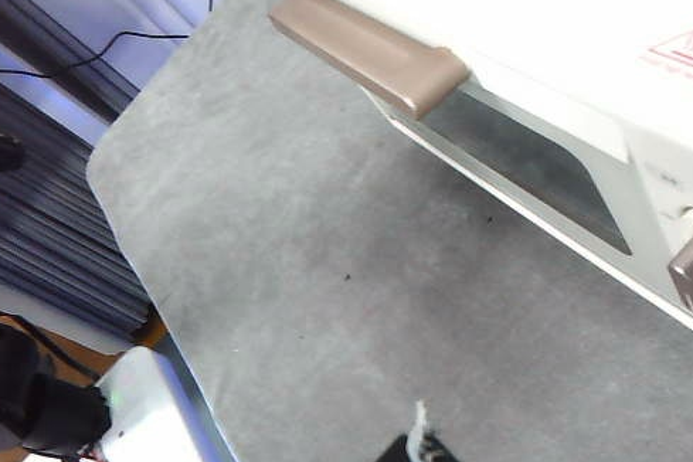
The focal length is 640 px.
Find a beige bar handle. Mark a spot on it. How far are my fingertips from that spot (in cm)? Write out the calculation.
Where the fingertips would meet: at (418, 449), depth ≈ 13.4 cm
Beige bar handle: at (413, 74), depth ≈ 24.9 cm
Ahead = object depth - fingertip depth = 24.9 - 13.4 = 11.5 cm
Right of the fingertips ≈ -0.2 cm
Down from the fingertips ≈ -12.4 cm
Straight-line distance = sqrt(ahead^2 + right^2 + down^2) = sqrt(11.5^2 + (-0.2)^2 + (-12.4)^2) = 16.9 cm
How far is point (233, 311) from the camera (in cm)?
54.9
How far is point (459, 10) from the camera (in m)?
0.23
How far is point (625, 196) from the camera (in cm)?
23.2
